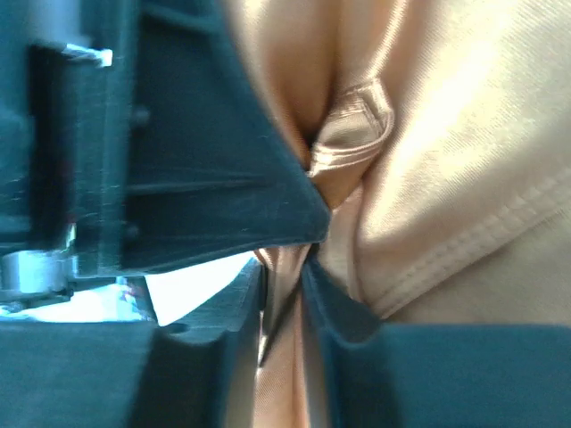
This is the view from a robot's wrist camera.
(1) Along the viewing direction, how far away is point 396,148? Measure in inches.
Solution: 4.1 inches.
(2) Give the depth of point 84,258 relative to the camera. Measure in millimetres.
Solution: 77 millimetres.
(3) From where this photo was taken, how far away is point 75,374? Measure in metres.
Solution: 0.031 metres.
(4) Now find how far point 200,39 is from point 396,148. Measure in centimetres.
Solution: 6.2 centimetres.
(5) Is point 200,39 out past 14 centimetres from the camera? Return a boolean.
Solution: False
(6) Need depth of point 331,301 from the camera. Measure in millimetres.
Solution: 93 millimetres.
